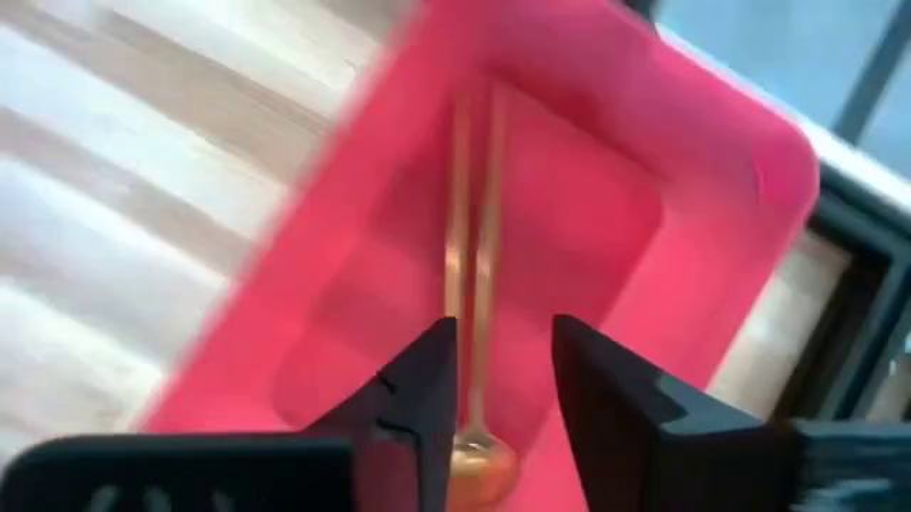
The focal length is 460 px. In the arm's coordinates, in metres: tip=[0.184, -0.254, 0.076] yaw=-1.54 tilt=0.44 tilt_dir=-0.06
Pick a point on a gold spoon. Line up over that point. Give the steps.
Gold spoon: pixel (486, 461)
Spot straight below the gripper: (480, 316)
Error right in the image ≈ 0.002 m
Error up in the image ≈ -0.059 m
Image right, in the arm's axes = (cos(yaw), sin(yaw)) = (cos(-1.54), sin(-1.54)) = (0.031, -1.000)
Image up, in the arm's axes = (-sin(yaw), cos(yaw)) = (1.000, 0.031)
Move = error right * image right + error up * image up = 0.002 * (0.031, -1.000) + (-0.059) * (1.000, 0.031) = (-0.059, -0.004) m
Target = tip + move = (0.184, -0.254) + (-0.059, -0.004) = (0.125, -0.258) m
Length of the move = sqrt((-0.059)^2 + (-0.004)^2) = 0.059 m
Already lined up (within 0.02 m)? 0.059 >= 0.02, so no
